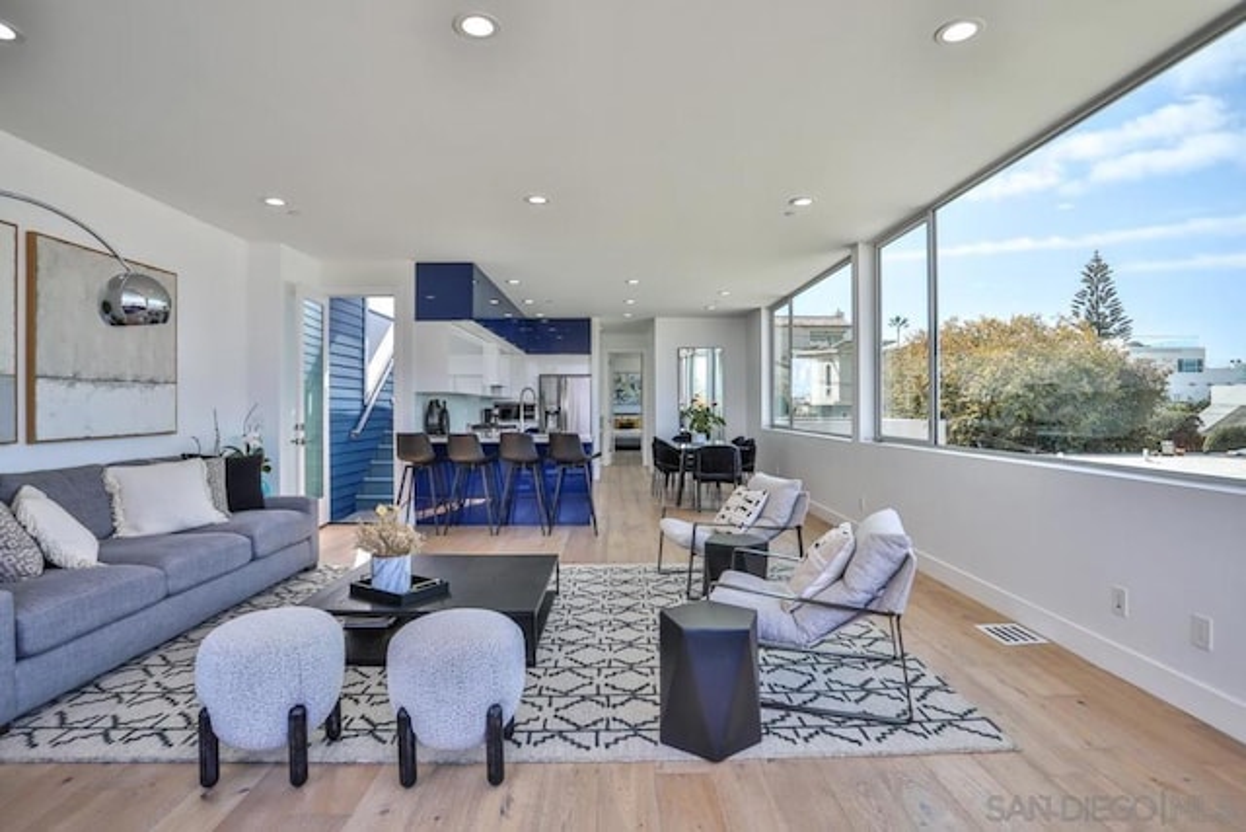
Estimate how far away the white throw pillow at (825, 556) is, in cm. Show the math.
Endpoints: (850, 522), (799, 597)
True size: about 39.6 cm
Size in pixels = sqrt((850 - 799)^2 + (597 - 522)^2) = 91 px
Focal length: about 620 px
Distance = focal length * true size / size in pixels = 620 * 39.6 / 91 = 269.8 cm
